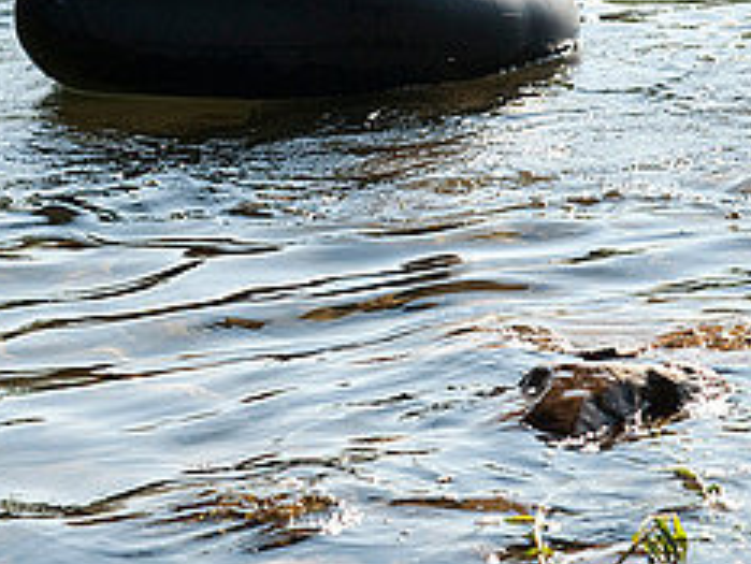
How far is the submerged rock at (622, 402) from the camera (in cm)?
509.8
